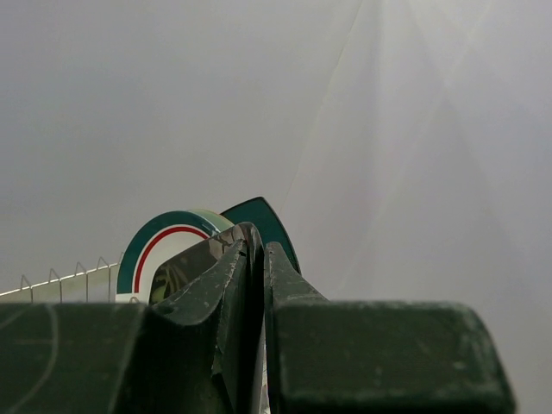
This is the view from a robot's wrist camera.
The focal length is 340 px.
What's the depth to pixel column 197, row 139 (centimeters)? roughly 59.8 cm
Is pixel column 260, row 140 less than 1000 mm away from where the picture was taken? yep
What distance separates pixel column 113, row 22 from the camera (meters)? roughly 0.409 m
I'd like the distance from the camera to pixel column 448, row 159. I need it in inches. roughly 26.5 in
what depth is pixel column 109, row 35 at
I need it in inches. roughly 16.3 in
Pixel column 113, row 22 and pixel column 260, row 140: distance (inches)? roughly 14.5 in
